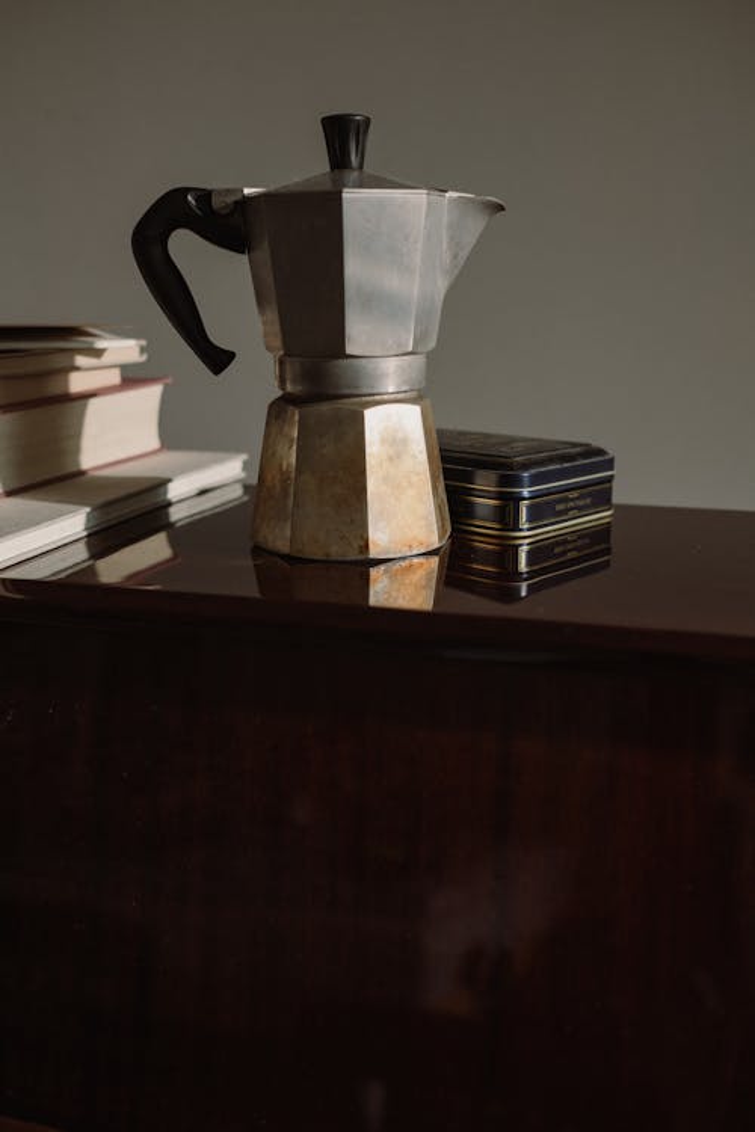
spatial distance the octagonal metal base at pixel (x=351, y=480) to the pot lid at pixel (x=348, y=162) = 157 millimeters
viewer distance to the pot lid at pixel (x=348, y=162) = 857 millimeters
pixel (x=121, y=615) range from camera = 801 millimeters
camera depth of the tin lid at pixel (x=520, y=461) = 877 millimeters
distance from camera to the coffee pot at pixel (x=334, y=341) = 845 millimeters
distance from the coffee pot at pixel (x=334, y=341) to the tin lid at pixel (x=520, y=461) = 112 millimeters
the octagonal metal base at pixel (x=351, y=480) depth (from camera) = 843 millimeters
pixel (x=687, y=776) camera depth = 765 millimeters
